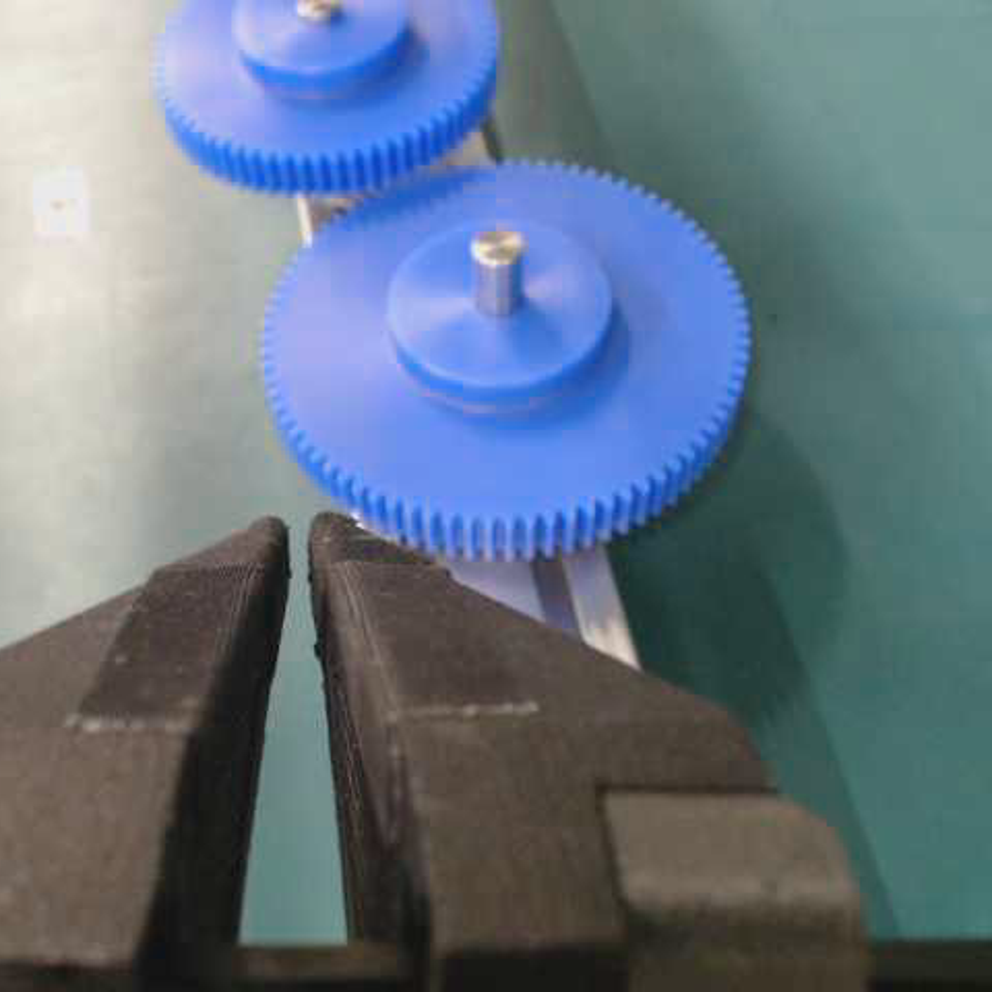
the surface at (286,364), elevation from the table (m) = 0.05
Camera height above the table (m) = 0.30
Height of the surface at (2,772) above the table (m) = 0.24
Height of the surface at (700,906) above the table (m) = 0.24
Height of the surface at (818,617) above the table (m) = 0.00
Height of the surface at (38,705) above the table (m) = 0.24
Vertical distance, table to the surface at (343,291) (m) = 0.05
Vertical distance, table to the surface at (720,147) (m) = 0.00
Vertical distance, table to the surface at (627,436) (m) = 0.05
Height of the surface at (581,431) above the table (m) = 0.05
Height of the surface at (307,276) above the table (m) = 0.05
